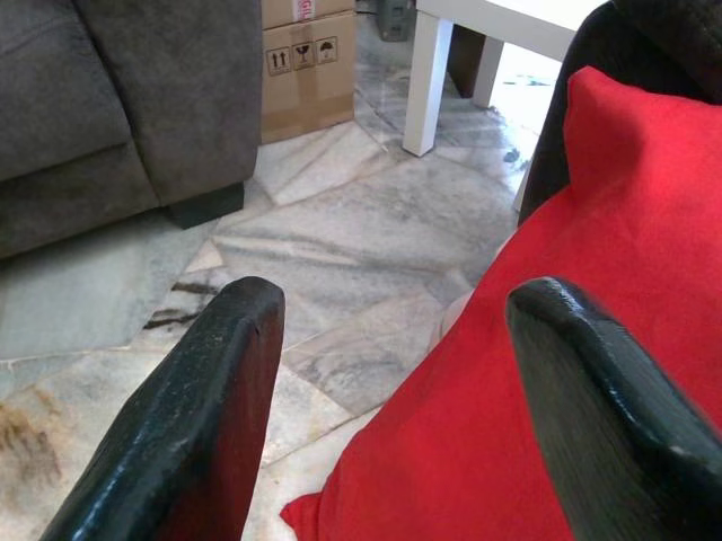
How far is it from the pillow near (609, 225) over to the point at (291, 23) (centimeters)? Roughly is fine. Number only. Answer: 74
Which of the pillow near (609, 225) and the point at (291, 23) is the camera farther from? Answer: point at (291, 23)
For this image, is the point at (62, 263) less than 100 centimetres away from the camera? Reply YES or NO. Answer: YES
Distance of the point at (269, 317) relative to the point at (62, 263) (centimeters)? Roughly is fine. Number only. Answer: 81
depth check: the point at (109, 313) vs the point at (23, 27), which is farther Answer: point at (109, 313)
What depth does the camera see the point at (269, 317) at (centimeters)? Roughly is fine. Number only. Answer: 9
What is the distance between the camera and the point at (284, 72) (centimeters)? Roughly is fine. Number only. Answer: 86
